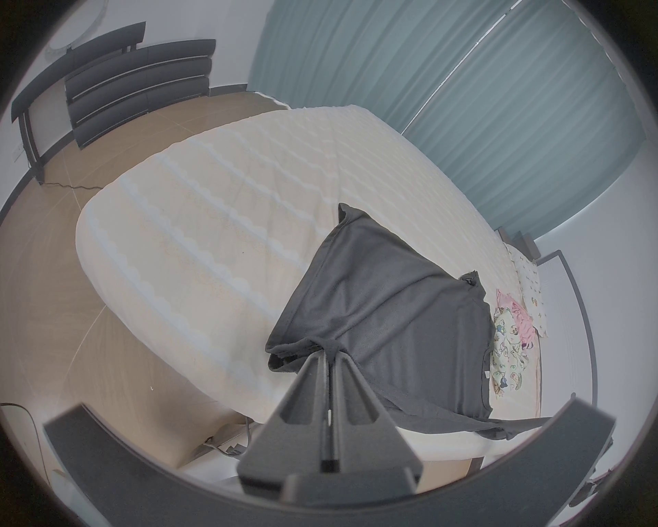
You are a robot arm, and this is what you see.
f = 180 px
How far apart are the spot at pixel 280,194 and the spot at pixel 460,385 in real space, point to point?
a) 44.3 inches
b) 20.4 inches
b

Where along the depth axis is the spot at pixel 467,127, counting from the camera?
a) 36.6 inches
b) 18.8 inches
a

how far away is the spot at pixel 280,194 from the camera in this shot
a) 11.6 inches
b) 4.4 inches
c) 7.2 inches
d) 2.7 inches
a

the spot at pixel 451,361 further than 6 inches from cam
a) No
b) Yes
b

